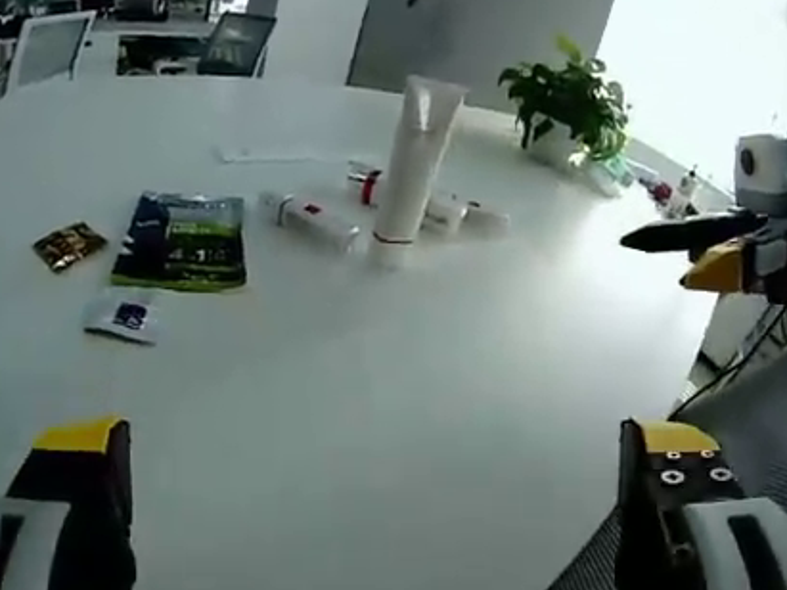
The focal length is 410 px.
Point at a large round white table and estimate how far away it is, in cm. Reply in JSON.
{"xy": [334, 414], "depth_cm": 24.3}
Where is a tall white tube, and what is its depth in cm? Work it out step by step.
Pixel: (412, 158)
Edge pixels: (392, 157), (440, 170)
Apparent size = √((440 − 392)² + (170 − 157)²) = 50 px
Physical size ≈ 4.5 cm
Distance from the camera = focal length × physical size ÷ apparent size = 410 × 4.5 ÷ 50 = 36.9 cm
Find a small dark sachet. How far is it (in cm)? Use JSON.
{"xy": [69, 244], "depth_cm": 29.4}
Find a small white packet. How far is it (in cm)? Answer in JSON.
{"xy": [123, 320], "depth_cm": 25.0}
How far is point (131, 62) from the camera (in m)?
2.037
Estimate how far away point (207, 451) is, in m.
0.195
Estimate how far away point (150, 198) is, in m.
0.391
